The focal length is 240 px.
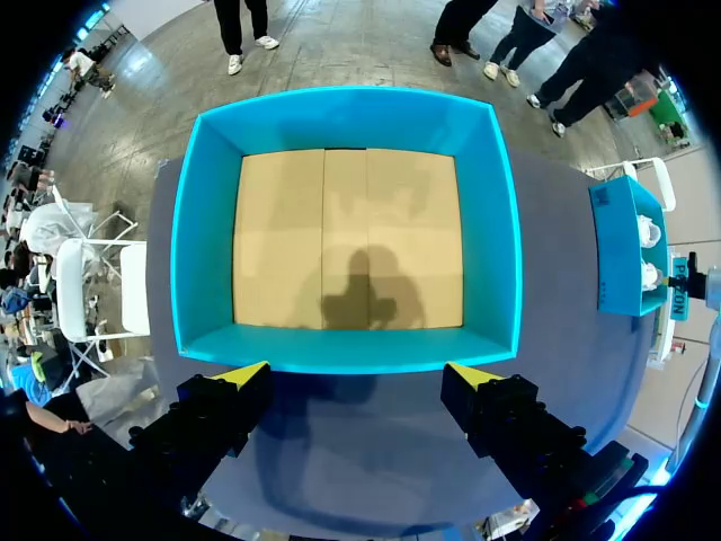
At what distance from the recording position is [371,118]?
0.858ft

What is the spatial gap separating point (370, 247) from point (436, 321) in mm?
148

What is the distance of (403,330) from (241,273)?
25.9 centimetres

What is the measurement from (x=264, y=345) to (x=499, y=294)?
0.903ft

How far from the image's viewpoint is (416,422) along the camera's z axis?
13.52 inches

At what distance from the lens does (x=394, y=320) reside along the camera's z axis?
0.34m

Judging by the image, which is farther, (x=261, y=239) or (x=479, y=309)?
(x=261, y=239)

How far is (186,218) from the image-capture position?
218 mm

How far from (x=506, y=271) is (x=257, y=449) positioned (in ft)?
1.67

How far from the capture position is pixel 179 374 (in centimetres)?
34.1

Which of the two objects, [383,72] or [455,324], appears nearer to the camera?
[455,324]

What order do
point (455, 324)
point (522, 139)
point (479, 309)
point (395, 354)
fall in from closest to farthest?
1. point (395, 354)
2. point (479, 309)
3. point (455, 324)
4. point (522, 139)

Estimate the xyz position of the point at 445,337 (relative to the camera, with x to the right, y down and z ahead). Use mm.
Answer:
(110, 78, 282)

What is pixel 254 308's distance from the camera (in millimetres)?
338

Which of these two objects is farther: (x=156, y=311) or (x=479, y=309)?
(x=156, y=311)

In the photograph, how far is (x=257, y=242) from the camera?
338mm

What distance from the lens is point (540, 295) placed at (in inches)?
13.56

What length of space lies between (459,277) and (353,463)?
38.3cm

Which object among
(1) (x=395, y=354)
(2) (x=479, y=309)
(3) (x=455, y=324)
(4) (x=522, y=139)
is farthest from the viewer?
(4) (x=522, y=139)

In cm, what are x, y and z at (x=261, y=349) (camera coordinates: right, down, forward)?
(-10.4, 8.0, 23.4)

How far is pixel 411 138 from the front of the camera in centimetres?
30.1

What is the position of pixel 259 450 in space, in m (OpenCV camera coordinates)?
(-0.192, 0.338, 0.342)

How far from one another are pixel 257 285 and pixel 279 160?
20.3 cm
